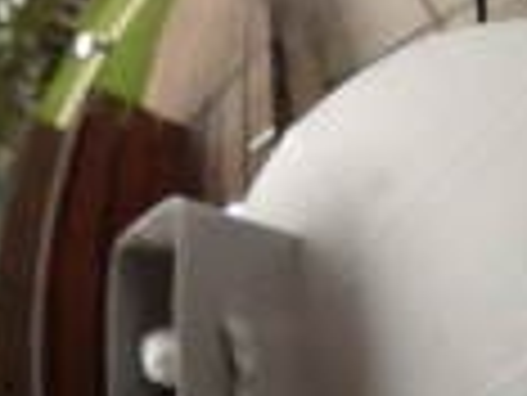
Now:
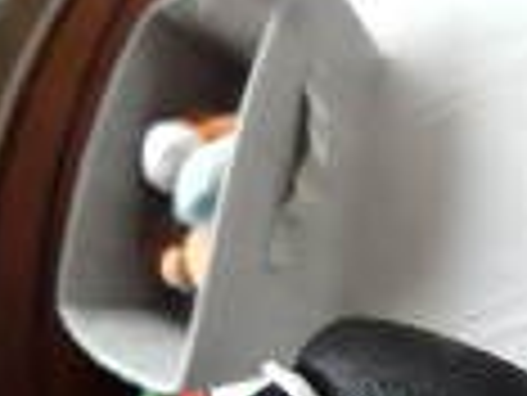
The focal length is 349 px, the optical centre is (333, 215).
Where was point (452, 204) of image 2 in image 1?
[372, 358]
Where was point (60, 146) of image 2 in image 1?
[95, 317]
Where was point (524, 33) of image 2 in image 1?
[403, 176]
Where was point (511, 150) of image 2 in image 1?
[408, 301]
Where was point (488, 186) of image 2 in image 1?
[396, 338]
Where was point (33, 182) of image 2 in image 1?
[79, 354]
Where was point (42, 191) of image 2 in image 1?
[88, 360]
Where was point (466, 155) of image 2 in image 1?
[374, 312]
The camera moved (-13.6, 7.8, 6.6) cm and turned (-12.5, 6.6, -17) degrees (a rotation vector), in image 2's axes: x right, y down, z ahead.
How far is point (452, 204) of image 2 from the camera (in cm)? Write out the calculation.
Same point in image 1: (372, 358)
Lens distortion: too large to triangulate
Estimated depth ≈ 29.2 cm
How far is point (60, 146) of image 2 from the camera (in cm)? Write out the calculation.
Same point in image 1: (95, 317)
Lens distortion: too large to triangulate
Estimated depth ≈ 86.8 cm
